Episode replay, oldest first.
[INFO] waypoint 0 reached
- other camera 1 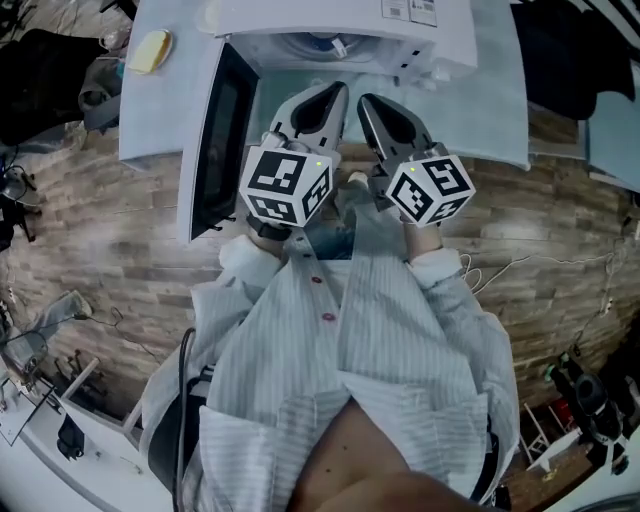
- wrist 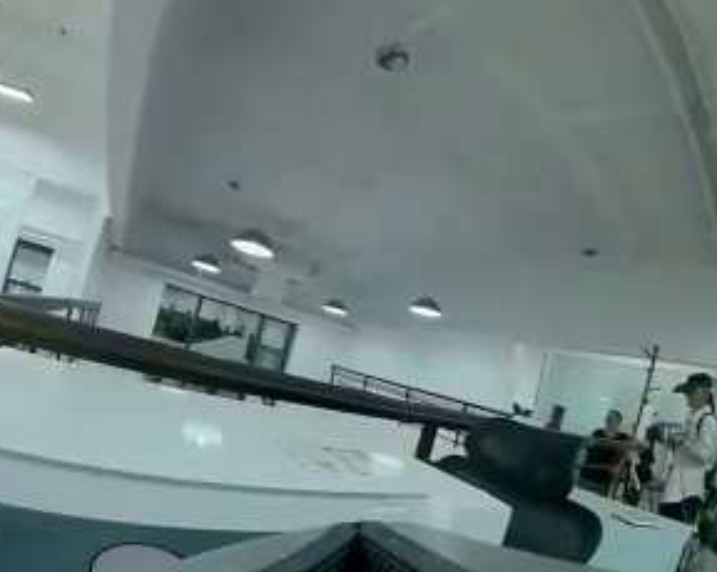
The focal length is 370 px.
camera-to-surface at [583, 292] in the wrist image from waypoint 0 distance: 4.54 m
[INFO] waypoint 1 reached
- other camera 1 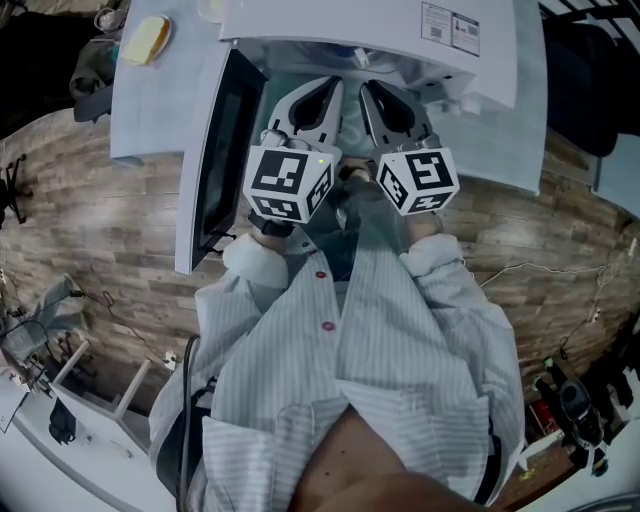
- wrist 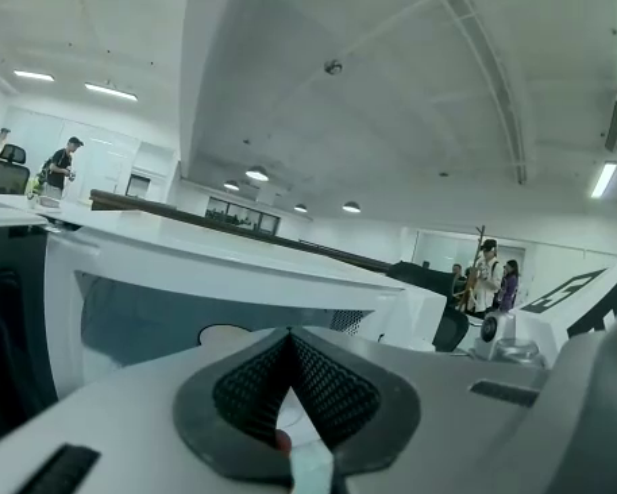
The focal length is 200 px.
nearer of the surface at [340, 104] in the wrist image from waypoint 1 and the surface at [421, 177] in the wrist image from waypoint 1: the surface at [340, 104] in the wrist image from waypoint 1
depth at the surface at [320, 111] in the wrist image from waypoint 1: 2.75 m
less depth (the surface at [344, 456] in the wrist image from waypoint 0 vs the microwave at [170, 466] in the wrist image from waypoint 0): the microwave at [170, 466] in the wrist image from waypoint 0
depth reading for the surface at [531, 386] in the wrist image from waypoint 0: 4.88 m
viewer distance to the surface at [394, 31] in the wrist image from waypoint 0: 2.21 m
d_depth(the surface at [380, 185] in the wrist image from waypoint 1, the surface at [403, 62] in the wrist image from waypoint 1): 2.95 m
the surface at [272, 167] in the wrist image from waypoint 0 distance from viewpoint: 3.78 m
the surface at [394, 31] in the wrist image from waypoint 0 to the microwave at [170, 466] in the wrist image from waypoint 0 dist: 2.68 m
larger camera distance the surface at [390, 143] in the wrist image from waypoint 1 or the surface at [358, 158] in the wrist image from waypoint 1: the surface at [358, 158] in the wrist image from waypoint 1
